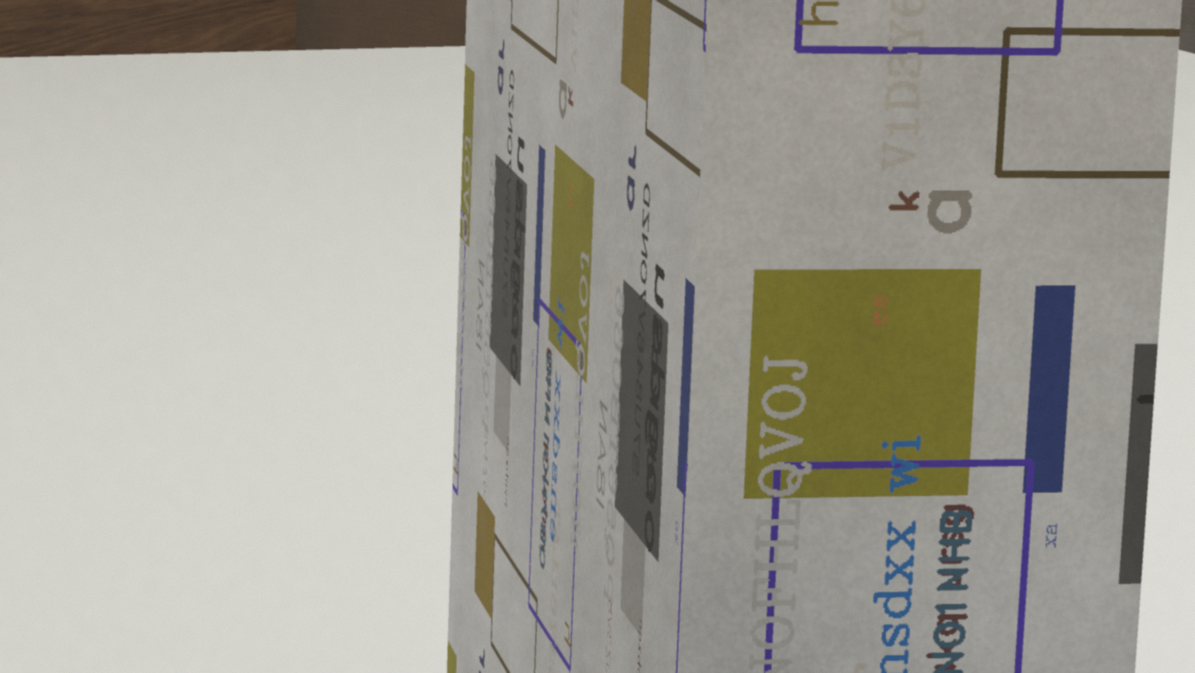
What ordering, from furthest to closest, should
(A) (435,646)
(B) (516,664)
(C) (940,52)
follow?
1. (A) (435,646)
2. (B) (516,664)
3. (C) (940,52)

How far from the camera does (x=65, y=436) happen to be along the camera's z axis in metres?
0.957

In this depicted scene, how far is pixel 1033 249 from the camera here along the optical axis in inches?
18.58

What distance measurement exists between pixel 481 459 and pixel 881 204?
16.1 cm

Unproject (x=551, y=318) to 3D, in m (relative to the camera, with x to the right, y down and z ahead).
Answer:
(-0.007, -0.003, 0.555)

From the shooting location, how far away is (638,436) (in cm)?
49.7

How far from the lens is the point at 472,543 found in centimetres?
62.3

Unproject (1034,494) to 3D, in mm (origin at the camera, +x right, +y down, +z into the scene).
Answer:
(55, 20, 479)

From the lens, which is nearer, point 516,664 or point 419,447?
point 516,664

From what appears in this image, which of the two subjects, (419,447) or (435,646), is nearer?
(435,646)

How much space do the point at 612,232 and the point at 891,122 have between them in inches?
2.35

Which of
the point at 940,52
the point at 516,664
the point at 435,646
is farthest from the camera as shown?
the point at 435,646

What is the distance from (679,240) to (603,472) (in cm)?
5.7

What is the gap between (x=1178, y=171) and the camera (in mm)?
1418

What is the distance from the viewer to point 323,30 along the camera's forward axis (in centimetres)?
442.0

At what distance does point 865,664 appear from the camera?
47.9 cm

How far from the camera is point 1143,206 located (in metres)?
0.474

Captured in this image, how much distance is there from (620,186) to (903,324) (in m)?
0.053

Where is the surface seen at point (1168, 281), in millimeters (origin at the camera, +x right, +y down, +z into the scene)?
(181, -17, 1209)

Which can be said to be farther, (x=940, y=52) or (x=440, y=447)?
(x=440, y=447)

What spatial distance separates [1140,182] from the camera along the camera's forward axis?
47.3cm

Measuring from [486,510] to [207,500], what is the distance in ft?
0.989

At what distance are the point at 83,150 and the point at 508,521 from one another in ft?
2.643
